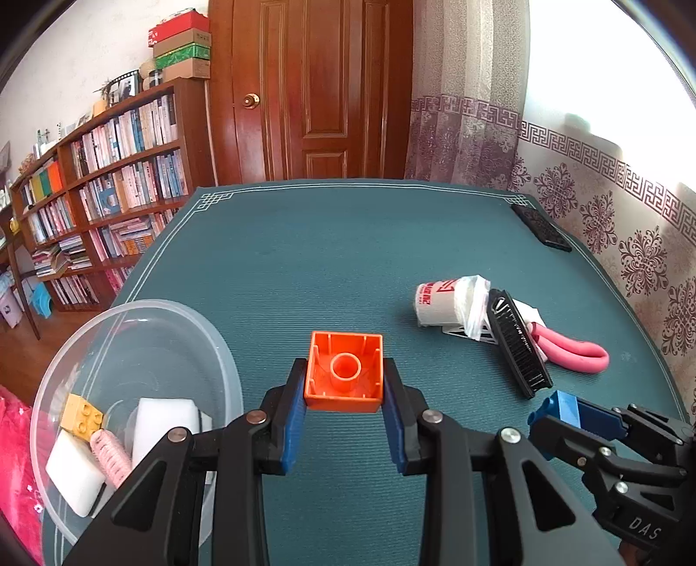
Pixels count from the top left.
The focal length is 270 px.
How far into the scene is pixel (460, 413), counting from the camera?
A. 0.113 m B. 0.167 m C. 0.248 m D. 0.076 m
B
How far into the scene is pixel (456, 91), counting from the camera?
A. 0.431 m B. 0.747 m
A
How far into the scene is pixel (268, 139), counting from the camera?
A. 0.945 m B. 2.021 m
A
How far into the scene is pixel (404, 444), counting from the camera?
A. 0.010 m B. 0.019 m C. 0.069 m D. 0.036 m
C
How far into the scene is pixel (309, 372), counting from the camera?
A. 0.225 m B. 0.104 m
B
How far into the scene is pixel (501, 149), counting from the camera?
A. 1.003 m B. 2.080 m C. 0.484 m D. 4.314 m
C
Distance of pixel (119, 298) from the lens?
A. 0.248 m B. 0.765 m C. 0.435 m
A
